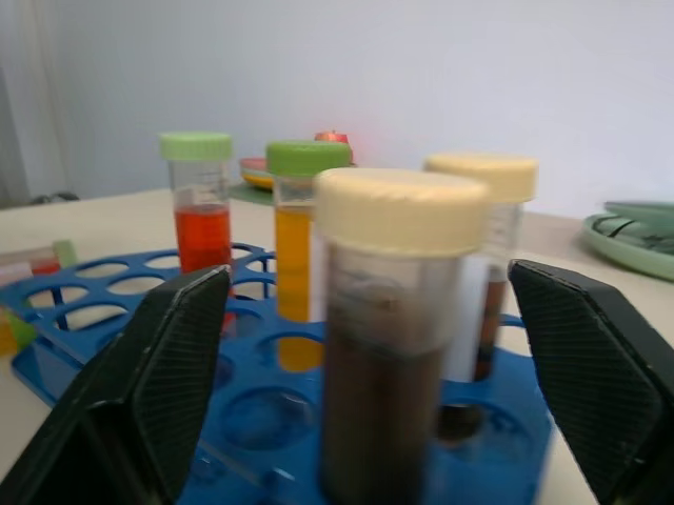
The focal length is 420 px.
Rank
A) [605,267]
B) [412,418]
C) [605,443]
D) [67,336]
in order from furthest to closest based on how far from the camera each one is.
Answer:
1. [605,267]
2. [67,336]
3. [412,418]
4. [605,443]

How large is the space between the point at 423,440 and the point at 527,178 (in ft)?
0.272

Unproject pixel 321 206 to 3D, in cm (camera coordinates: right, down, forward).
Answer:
(-0.2, -0.9, 8.1)

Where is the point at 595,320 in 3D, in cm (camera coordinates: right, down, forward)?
(4.3, 1.1, 6.8)

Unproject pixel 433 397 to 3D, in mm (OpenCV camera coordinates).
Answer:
(23, 33, 95)

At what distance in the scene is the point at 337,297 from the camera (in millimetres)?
86

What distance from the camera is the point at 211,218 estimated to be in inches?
8.41

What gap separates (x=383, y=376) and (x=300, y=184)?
0.317 feet

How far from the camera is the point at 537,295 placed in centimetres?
8.7

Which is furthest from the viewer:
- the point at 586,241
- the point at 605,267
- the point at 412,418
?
the point at 586,241

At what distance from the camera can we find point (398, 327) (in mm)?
83

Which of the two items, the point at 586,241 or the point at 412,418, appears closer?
the point at 412,418

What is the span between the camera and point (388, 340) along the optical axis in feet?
0.277

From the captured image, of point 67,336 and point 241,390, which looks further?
point 67,336

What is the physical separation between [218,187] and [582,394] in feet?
0.595

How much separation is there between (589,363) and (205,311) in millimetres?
69

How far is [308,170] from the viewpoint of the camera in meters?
0.162

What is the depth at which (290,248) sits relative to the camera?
0.175m

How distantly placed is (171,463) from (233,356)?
0.080 meters

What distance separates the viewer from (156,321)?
67 mm

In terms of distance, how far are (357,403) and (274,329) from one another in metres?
0.082

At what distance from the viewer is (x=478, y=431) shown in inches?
4.77
